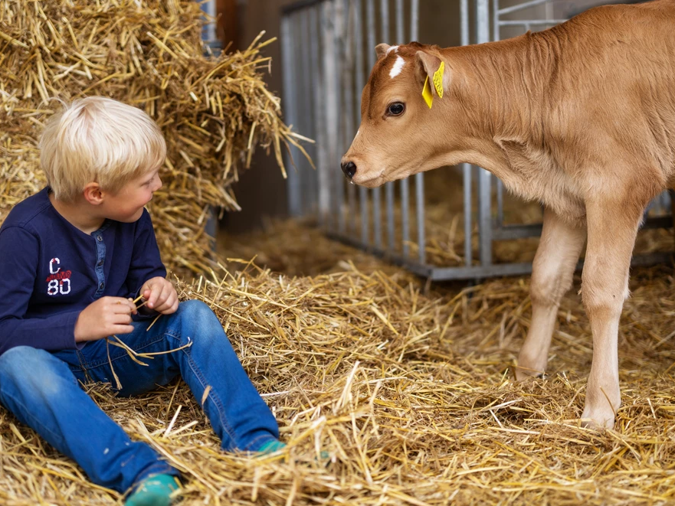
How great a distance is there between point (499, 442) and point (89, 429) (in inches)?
57.3

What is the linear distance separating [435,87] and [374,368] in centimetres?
128

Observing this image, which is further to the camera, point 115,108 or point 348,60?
point 348,60

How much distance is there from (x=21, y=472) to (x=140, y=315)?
2.34ft

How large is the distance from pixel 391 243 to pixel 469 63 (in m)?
2.04

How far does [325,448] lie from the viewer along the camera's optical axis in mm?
2623

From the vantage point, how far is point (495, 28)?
4.71m

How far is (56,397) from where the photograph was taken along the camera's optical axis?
97.8 inches

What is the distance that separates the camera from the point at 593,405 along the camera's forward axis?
3.23 m

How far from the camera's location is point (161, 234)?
4.48 metres

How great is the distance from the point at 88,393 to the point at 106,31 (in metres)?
2.08

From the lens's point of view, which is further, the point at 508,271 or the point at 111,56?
the point at 508,271

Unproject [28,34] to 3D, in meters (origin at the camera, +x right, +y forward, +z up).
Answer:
(-1.57, 3.99, 1.12)

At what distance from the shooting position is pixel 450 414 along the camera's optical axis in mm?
3196

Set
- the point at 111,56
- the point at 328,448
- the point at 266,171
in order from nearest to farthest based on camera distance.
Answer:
the point at 328,448, the point at 111,56, the point at 266,171

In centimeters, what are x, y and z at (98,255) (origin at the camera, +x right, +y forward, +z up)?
(-90, 296, -1)

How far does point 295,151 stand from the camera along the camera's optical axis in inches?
307

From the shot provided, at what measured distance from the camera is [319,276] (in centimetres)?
429

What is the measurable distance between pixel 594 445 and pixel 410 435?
708 millimetres

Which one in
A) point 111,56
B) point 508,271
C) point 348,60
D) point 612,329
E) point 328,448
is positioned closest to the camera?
point 328,448

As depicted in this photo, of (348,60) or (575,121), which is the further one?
(348,60)

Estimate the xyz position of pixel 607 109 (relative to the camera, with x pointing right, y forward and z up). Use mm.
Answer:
(1156, 3345, 615)

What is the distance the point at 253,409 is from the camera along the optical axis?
8.86 feet
